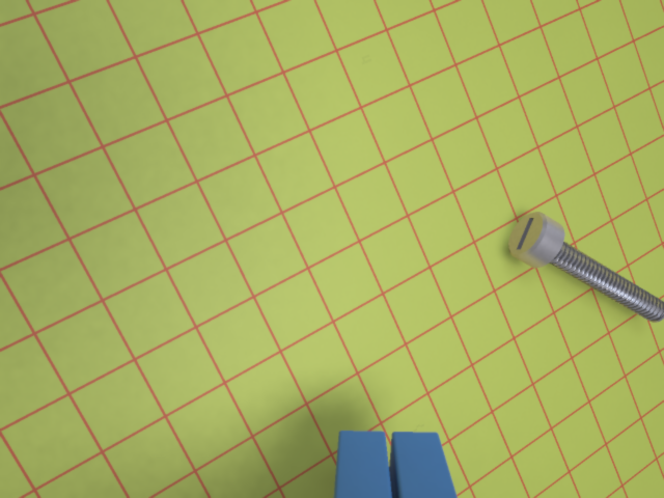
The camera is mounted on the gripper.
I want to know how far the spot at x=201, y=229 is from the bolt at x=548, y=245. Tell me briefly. They're about 0.072 metres apart.
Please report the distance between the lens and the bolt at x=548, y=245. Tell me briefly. Roughly 0.124 metres.
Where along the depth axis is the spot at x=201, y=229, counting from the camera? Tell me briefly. 0.112 metres or so.
